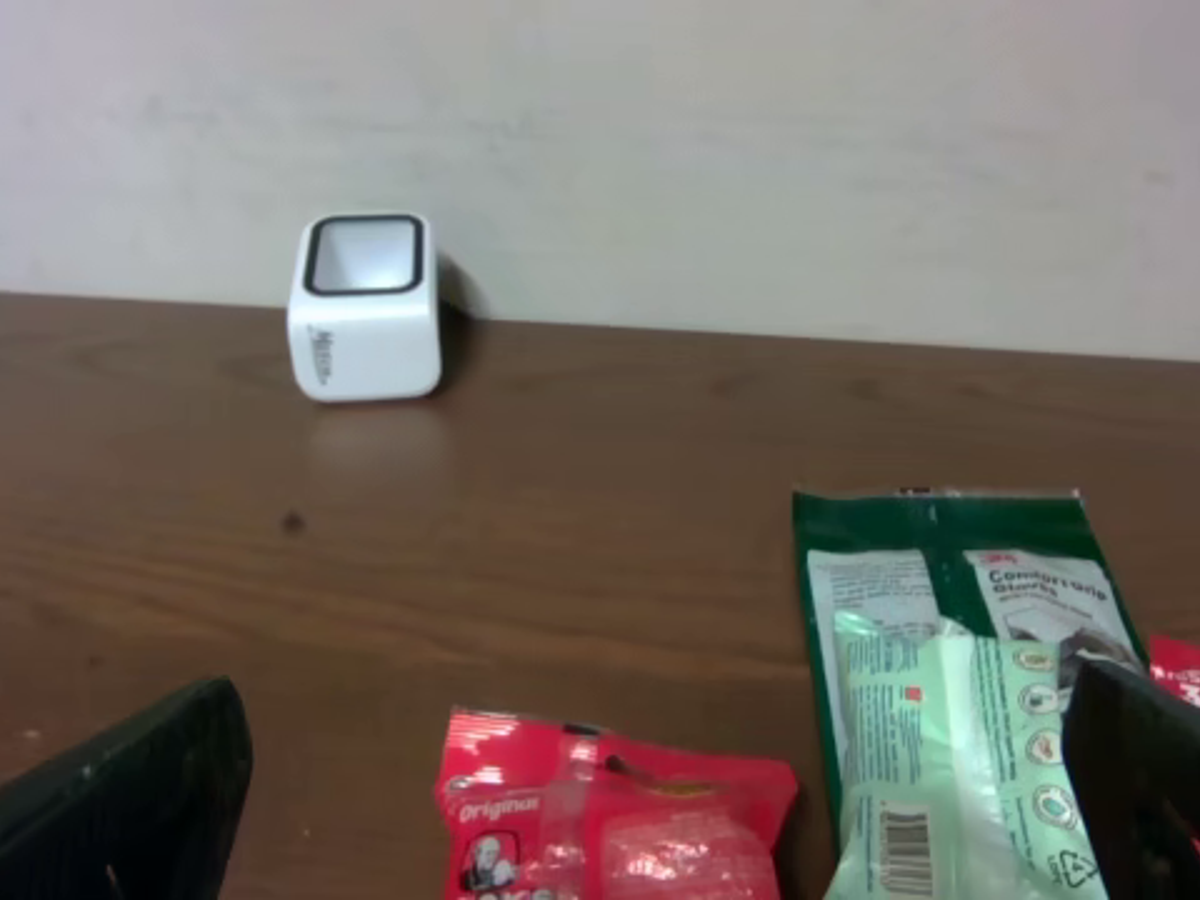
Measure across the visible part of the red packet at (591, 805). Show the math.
Real size: about 10.6 cm
Edges: (438, 805), (793, 805)
Size in pixels = 793 - 438 = 355 px
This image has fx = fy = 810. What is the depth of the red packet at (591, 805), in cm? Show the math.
Depth = focal length * real size / size in pixels = 810 * 10.6 / 355 = 24.2 cm
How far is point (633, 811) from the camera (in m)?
0.226
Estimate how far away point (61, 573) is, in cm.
36.6
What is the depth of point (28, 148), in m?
0.592
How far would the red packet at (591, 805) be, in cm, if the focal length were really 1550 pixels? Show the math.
Depth = focal length * real size / size in pixels = 1550 * 10.6 / 355 = 46.3 cm
